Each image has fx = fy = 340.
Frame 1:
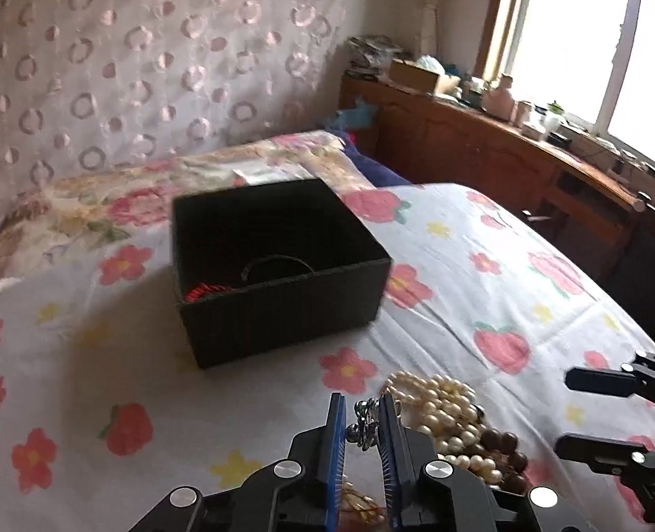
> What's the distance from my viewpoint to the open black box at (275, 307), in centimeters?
18.8 cm.
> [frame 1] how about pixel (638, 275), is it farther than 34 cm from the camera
Yes.
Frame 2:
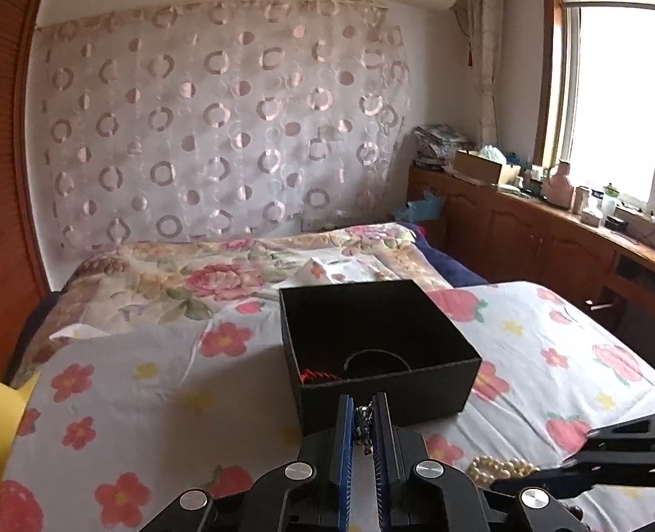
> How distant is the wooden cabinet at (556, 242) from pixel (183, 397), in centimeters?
152.3 cm.
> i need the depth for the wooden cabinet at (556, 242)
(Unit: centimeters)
125.2 cm.
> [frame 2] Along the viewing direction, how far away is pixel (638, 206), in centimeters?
117.0 cm.
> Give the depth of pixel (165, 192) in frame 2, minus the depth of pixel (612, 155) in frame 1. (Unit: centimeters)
74.2 cm.
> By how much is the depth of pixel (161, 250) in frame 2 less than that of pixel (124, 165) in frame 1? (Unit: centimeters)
44.3 cm.
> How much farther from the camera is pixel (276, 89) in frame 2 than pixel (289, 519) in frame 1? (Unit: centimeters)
173.7 cm.
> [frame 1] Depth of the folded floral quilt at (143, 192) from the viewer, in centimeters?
97.7 cm.
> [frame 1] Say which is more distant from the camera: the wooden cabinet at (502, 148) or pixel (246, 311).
The wooden cabinet at (502, 148).
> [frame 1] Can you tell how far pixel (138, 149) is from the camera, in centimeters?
167.0 cm.
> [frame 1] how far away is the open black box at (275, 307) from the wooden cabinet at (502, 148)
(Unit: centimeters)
142.0 cm.
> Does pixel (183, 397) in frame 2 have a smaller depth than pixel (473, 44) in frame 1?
Yes.
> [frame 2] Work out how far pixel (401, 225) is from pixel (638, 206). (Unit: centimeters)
128.1 cm.
